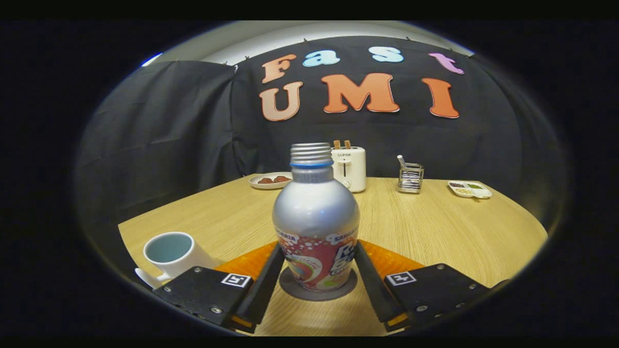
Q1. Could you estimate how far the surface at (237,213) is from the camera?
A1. 42.7 cm

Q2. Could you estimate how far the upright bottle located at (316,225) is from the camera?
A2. 10.0 cm

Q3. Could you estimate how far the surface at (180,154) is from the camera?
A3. 84.8 cm

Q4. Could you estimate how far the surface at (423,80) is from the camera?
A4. 56.1 cm

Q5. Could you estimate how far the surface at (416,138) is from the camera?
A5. 66.9 cm

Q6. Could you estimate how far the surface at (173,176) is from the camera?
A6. 81.7 cm

